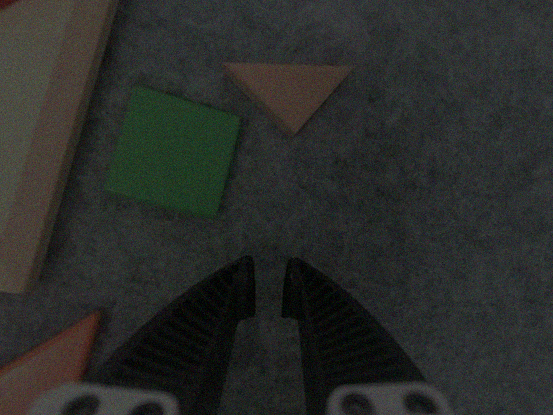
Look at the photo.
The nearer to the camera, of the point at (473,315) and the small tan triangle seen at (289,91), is the small tan triangle seen at (289,91).
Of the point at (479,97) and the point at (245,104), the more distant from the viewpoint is the point at (479,97).
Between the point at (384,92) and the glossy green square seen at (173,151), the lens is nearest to the glossy green square seen at (173,151).
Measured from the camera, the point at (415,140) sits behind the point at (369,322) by 6.2 centimeters.
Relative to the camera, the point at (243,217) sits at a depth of 13.3 centimeters.
